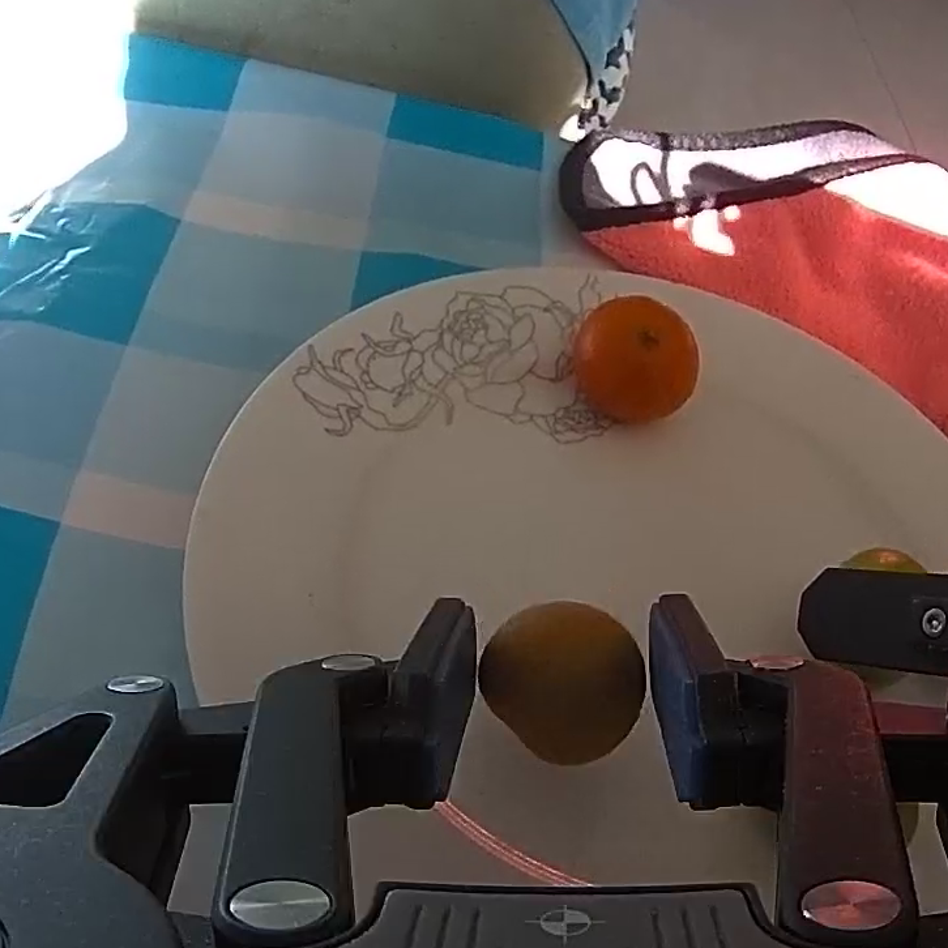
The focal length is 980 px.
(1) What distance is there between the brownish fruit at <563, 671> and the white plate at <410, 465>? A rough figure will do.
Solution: 0.09 m
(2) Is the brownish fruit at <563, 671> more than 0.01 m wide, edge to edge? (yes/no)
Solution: yes
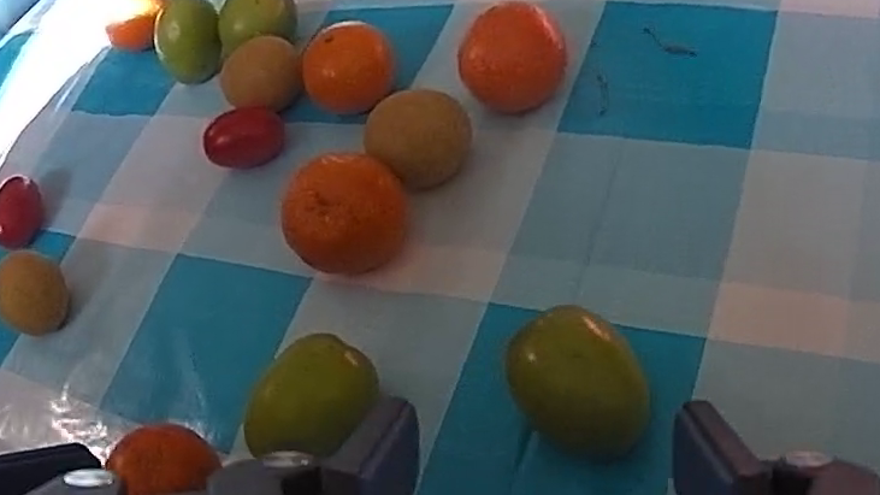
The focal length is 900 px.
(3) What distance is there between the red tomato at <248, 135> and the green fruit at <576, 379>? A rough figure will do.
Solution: 0.15 m
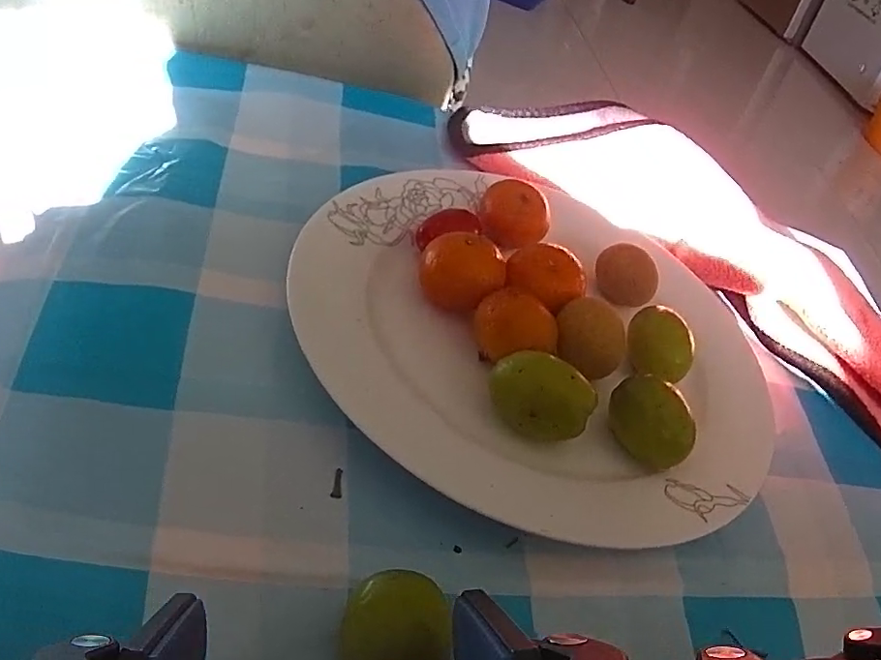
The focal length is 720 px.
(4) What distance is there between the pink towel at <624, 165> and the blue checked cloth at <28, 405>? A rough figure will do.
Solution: 0.32 m
